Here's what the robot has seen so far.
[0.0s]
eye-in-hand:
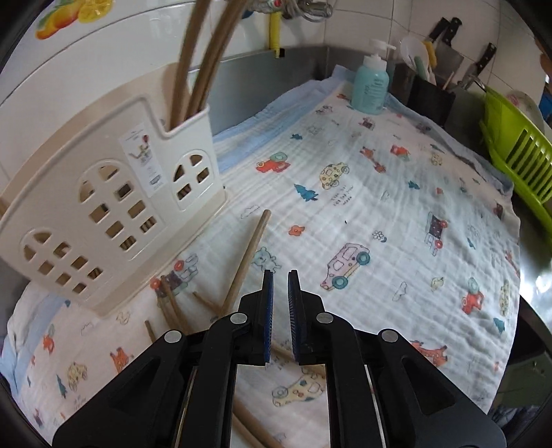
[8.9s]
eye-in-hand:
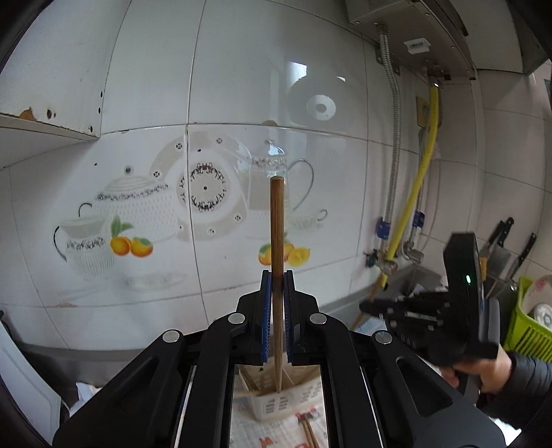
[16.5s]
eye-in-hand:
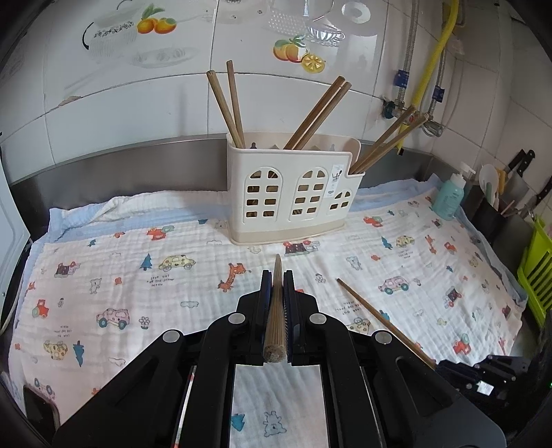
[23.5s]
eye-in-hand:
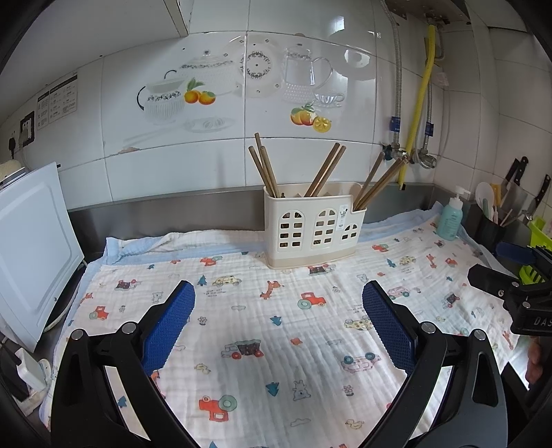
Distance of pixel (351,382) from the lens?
~191 mm
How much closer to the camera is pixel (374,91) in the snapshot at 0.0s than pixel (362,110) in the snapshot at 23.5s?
128 mm
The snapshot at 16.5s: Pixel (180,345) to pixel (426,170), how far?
~729 mm
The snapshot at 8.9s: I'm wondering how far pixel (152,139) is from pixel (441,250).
~757 mm
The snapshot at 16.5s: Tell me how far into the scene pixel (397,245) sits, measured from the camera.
~332 mm
